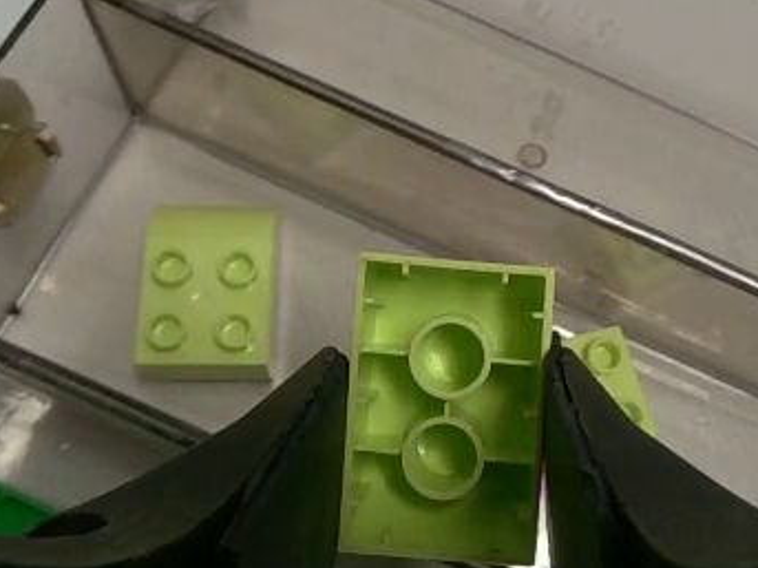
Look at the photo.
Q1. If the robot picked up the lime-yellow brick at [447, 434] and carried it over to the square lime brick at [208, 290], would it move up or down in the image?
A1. Up.

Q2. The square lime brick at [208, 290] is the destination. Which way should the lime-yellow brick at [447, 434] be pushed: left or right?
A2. Left.

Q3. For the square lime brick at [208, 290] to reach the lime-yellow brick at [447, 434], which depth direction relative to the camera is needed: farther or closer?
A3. Closer.

